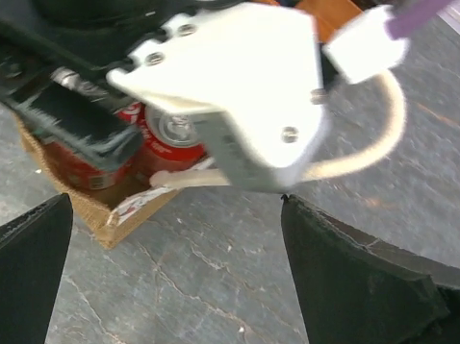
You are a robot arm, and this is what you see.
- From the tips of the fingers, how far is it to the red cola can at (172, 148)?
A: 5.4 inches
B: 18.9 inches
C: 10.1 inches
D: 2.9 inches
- A: 5.4 inches
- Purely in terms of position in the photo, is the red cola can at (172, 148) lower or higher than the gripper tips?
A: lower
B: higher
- B: higher
